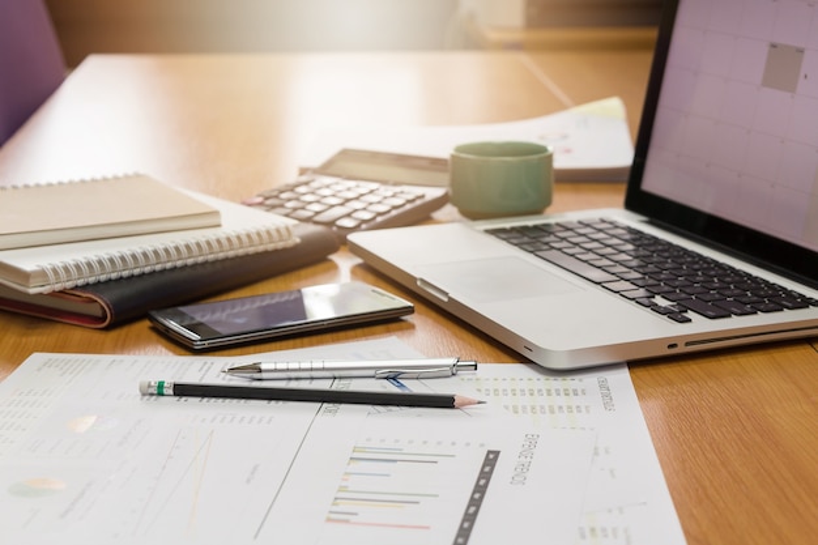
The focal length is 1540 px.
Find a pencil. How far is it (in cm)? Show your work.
Position in the image: (305, 394)
Edges: (140, 388), (482, 401)
Span in the image = sqrt((482 - 140)^2 + (401 - 388)^2) = 342 px
Actual span ≈ 17.3 cm
Distance from the camera = focal length * actual span / span in the image = 1540 * 17.3 / 342 = 77.9 cm
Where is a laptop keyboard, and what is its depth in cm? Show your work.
Position in the image: (651, 269)
Edges: (486, 230), (816, 303)
Span in the image = sqrt((816 - 486)^2 + (303 - 230)^2) = 338 px
Actual span ≈ 19.8 cm
Distance from the camera = focal length * actual span / span in the image = 1540 * 19.8 / 338 = 90.2 cm
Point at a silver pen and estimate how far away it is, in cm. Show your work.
Position in the image: (353, 369)
Edges: (222, 371), (476, 366)
Span in the image = sqrt((476 - 222)^2 + (371 - 366)^2) = 254 px
Actual span ≈ 13.3 cm
Distance from the camera = focal length * actual span / span in the image = 1540 * 13.3 / 254 = 80.6 cm
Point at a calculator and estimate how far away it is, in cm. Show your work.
Position in the image: (361, 191)
Edges: (243, 201), (447, 181)
Span in the image = sqrt((447 - 243)^2 + (201 - 181)^2) = 205 px
Actual span ≈ 14.5 cm
Distance from the camera = focal length * actual span / span in the image = 1540 * 14.5 / 205 = 108.9 cm
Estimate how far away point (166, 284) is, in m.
0.90
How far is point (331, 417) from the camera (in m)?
0.77
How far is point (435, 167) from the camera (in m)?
1.17
